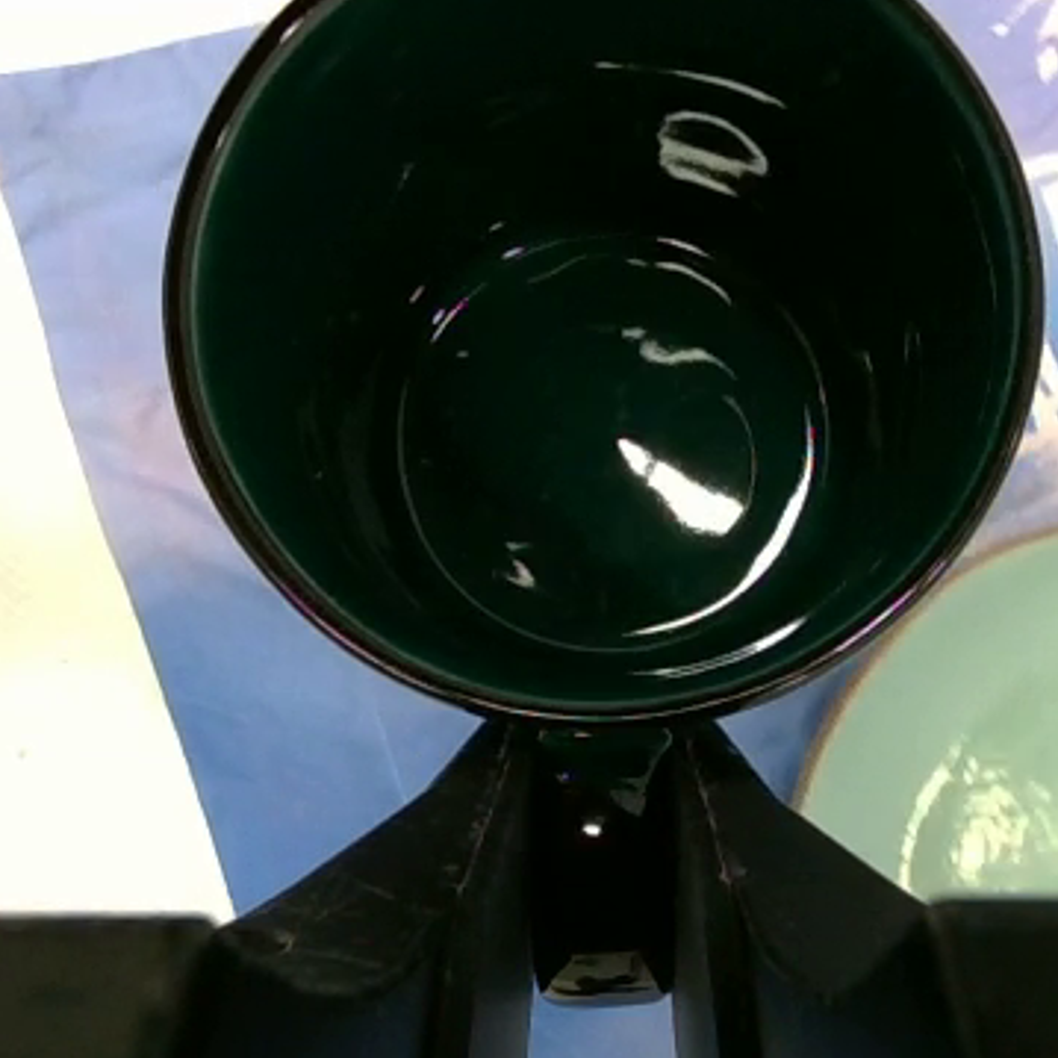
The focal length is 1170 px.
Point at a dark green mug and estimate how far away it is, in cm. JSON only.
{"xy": [605, 272], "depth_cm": 15.9}
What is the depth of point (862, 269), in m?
0.14
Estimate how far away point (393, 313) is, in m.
0.15
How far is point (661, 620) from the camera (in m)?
0.16
